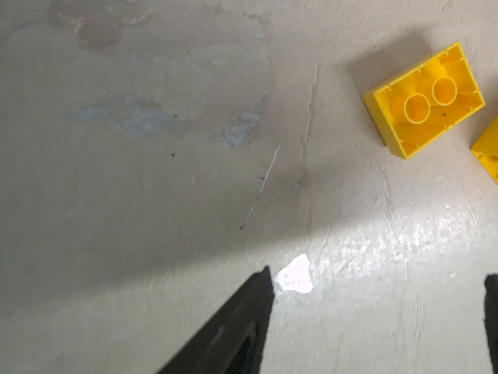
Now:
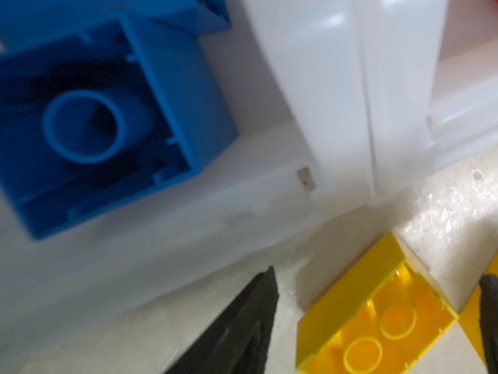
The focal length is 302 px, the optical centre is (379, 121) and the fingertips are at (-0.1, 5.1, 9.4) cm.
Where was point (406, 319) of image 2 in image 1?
[450, 93]
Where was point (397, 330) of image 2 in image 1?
[443, 98]
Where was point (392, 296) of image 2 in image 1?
[444, 68]
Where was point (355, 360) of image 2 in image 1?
[411, 111]
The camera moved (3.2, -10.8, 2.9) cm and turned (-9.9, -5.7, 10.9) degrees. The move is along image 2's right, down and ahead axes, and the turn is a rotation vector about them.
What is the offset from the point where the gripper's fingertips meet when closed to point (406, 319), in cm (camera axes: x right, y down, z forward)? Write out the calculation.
In image 1: (450, 93)
Lens distortion: small
Corrected for the turn = (450, 93) rotated by (9.9, 5.7, -10.9) degrees = (473, 21)
Parallax in y = 21 − 319 = -298 px
Pixels from centre = 21 − 121 = -100 px
Depth = (focal length × move down − pixels from centre × move ahead) / parallax = (302 × (-10.8) − (-100) × 2.9) / (-298) = (-3261.6 − (-290)) / (-298) = -2971.6 / (-298) = 10.0 cm
Right of the camera ≈ 0.9 cm
Down from the camera ≈ 6.2 cm
Offset = (right, down, depth) − fingertips = (0.9, 6.2, 10.0) − (-0.1, 5.1, 9.4) = (1.0, 1.1, 0.6) cm
If I closed now, would that point be between the fingertips? maybe
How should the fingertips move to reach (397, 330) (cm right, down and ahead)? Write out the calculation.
In image 1: (443, 98)
Lens distortion: small
Corrected for the turn = (443, 98) rotated by (9.9, 5.7, -10.9) degrees = (467, 28)
Parallax in y = 28 − 330 = -302 px
Pixels from centre = 28 − 121 = -93 px
Depth = (focal length × move down − pixels from centre × move ahead) / parallax = (302 × (-10.8) − (-93) × 2.9) / (-302) = (-3261.6 − (-269.7)) / (-302) = -2991.9 / (-302) = 9.9 cm
Right of the camera ≈ 0.6 cm
Down from the camera ≈ 6.4 cm
Offset = (right, down, depth) − fingertips = (0.6, 6.4, 9.9) − (-0.1, 5.1, 9.4) = (0.7, 1.3, 0.5) cm
If I closed now, would that point be between the fingertips? maybe
